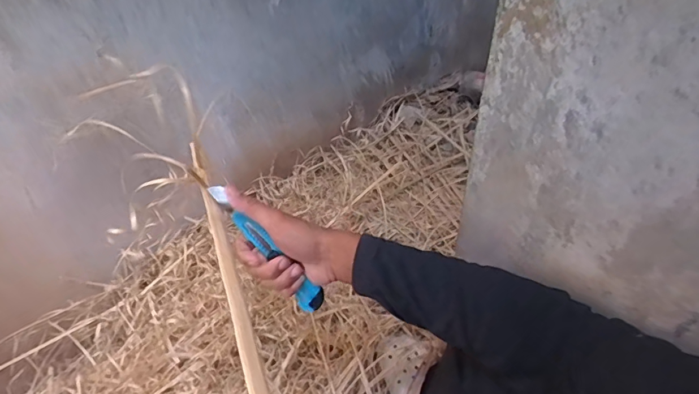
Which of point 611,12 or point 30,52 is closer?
point 611,12

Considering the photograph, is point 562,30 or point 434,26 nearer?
point 562,30

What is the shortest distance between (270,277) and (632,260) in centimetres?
32.9

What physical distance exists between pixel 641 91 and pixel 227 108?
762mm

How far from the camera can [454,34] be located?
1271mm

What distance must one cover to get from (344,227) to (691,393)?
76.7 cm

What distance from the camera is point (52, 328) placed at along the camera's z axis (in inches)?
33.79

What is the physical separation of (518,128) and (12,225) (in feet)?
2.633

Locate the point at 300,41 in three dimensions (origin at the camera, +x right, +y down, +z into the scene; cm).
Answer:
(-10.3, -32.8, 92.6)

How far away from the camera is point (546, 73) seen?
31.7 cm

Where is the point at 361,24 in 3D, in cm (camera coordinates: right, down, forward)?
(2.8, -40.0, 101.5)

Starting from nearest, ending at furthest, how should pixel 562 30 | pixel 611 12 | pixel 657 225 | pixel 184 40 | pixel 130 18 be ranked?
pixel 611 12
pixel 562 30
pixel 657 225
pixel 130 18
pixel 184 40

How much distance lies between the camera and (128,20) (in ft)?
2.242

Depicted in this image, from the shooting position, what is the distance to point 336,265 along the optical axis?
1.437ft

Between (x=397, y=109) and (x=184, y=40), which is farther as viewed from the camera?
(x=397, y=109)

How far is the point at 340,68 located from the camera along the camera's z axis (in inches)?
41.74

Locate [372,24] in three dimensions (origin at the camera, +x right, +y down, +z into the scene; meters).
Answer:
(0.054, -0.407, 1.033)

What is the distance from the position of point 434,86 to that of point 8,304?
1.191 meters

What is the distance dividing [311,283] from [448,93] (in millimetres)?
992

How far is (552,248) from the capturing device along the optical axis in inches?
16.50

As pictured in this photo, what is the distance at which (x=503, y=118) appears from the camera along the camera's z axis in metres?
0.373

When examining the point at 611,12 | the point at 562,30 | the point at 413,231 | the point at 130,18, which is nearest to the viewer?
the point at 611,12

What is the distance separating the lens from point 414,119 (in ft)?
4.053
